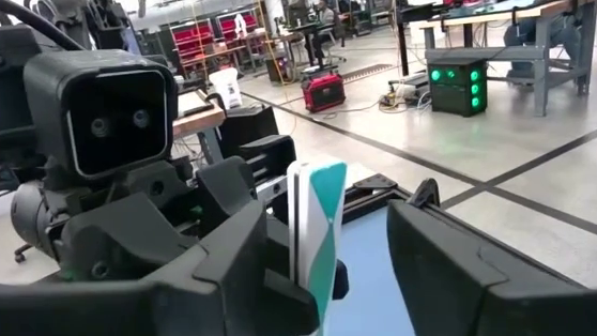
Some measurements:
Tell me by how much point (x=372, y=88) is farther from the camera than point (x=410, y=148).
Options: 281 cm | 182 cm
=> 182 cm
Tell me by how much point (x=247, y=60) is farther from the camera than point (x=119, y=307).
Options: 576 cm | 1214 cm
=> 576 cm
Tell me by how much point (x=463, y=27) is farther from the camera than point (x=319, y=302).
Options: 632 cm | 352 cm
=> 352 cm
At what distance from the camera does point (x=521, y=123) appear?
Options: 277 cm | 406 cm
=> 277 cm
